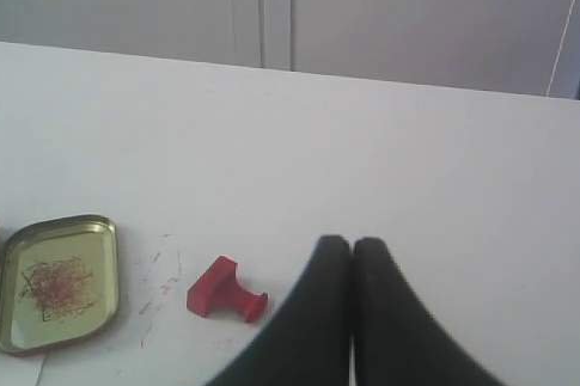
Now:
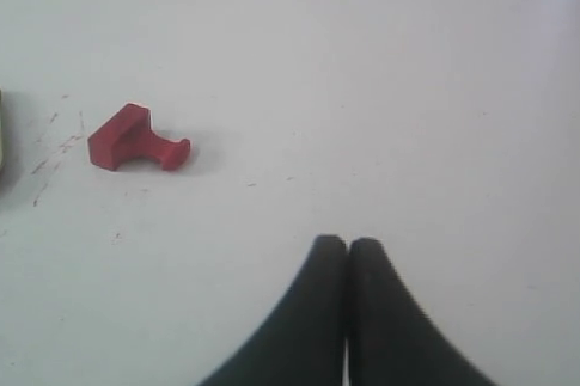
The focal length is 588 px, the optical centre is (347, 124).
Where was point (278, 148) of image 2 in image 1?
hidden
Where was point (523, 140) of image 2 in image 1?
[554, 320]
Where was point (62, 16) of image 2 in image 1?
[164, 148]
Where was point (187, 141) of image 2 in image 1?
[265, 295]
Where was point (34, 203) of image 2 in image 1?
[141, 344]
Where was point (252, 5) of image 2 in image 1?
[323, 147]
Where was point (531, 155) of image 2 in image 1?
[561, 337]
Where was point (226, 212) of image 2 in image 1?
hidden
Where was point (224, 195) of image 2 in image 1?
hidden
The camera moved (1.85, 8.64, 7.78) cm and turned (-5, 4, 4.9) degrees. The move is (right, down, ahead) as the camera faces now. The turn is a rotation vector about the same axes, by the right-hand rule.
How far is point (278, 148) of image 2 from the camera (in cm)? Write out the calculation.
In image 1: hidden, so can't triangulate
Estimated depth ≈ 38.7 cm
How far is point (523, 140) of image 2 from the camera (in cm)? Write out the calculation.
In image 1: (554, 320)
Lens distortion: small
Without the rotation = (554, 320) rotated by (5, -4, -4.9) degrees = (518, 245)
Shift in y = 245 - 140 = 105 px
Pixels from centre = 245 - 124 = 121 px
Depth = (focal length * move down - pixels from centre * move ahead) / shift = (588 * 8.64 - 121 * 7.78) / 105 = (5080.32 - 941.38) / 105 = 4138.94 / 105 = 39.4 cm
